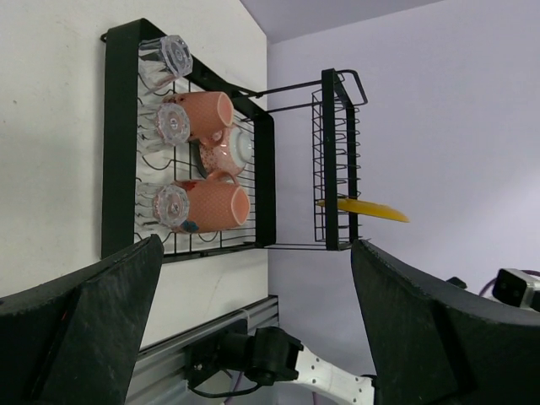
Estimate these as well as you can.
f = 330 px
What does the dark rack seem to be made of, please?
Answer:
Metal
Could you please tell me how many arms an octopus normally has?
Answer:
Eight
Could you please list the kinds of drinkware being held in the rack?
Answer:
Clear glasses and orange-pink mugs
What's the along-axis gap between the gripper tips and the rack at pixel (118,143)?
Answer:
Looks like 20.3 cm.
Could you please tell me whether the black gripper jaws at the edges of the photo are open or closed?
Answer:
Open
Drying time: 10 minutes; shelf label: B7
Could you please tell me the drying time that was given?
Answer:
10 minutes
